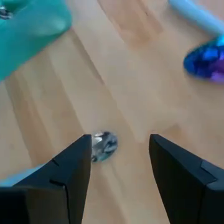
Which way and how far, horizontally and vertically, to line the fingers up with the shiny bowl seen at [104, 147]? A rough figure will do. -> left: 1 centimeter / down: 5 centimeters
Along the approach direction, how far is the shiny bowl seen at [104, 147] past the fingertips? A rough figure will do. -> 8 centimeters
